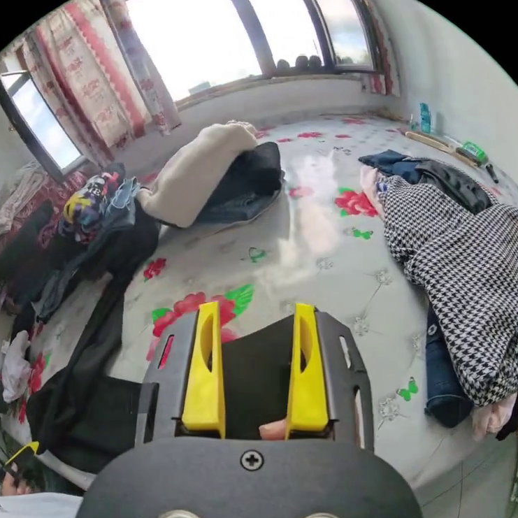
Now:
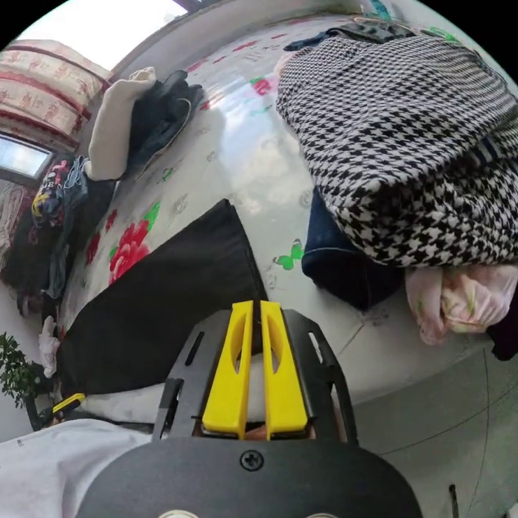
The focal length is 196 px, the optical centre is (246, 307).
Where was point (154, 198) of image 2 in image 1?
[242, 278]
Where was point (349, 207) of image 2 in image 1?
[478, 381]
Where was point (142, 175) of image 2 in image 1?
[210, 237]
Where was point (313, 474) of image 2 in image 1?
on the gripper
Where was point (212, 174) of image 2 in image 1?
[326, 285]
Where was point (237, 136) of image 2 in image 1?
[345, 253]
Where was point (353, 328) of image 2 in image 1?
[439, 437]
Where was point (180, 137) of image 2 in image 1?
[265, 216]
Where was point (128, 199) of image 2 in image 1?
[189, 257]
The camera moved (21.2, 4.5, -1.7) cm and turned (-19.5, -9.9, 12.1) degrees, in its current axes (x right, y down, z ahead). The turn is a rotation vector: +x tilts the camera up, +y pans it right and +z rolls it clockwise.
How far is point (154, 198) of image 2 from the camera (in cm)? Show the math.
Match in image 1: (242, 278)
Lens distortion: too large to triangulate
Estimated depth ≈ 34.1 cm
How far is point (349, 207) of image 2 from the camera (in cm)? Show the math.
Match in image 1: (478, 381)
Lens distortion: too large to triangulate
Estimated depth ≈ 8.7 cm
